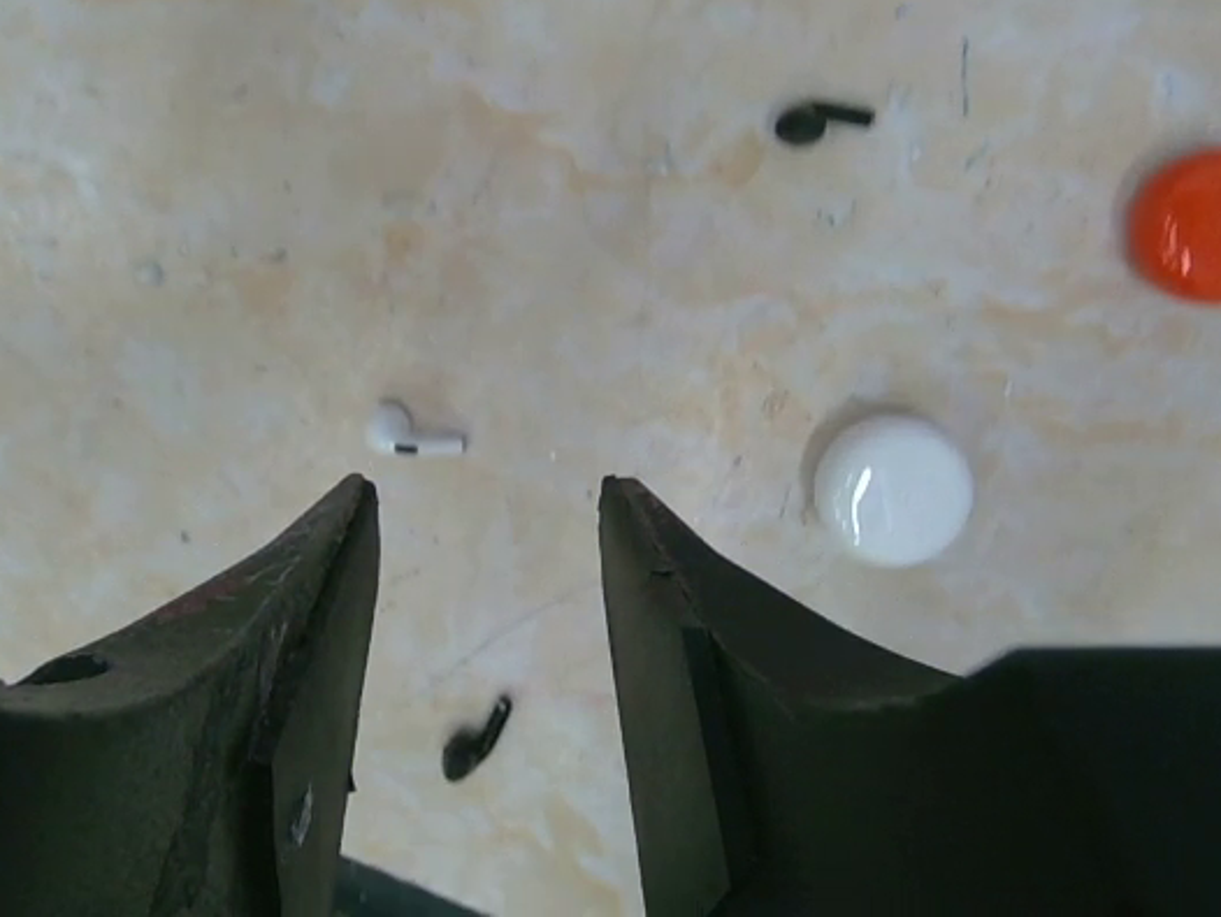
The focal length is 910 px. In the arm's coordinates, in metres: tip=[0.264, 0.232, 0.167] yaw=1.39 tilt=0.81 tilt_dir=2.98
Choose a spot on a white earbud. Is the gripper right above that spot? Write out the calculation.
White earbud: pixel (391, 428)
Going straight down, the gripper lands at: (510, 398)
Gap right in the picture ≈ -0.039 m
Gap up in the picture ≈ -0.010 m
Picture right, in the arm's axes = (cos(yaw), sin(yaw)) = (cos(1.39), sin(1.39)) = (0.180, 0.984)
Picture up, in the arm's axes = (-sin(yaw), cos(yaw)) = (-0.984, 0.180)
Move = gap right * picture right + gap up * picture up = -0.039 * (0.180, 0.984) + (-0.010) * (-0.984, 0.180) = (0.003, -0.040) m
Goal = tip + move = (0.264, 0.232) + (0.003, -0.040) = (0.267, 0.192) m
Distance to move = sqrt(0.003^2 + (-0.040)^2) = 0.040 m
Lined up (within 0.02 m)? 0.040 >= 0.02, so no
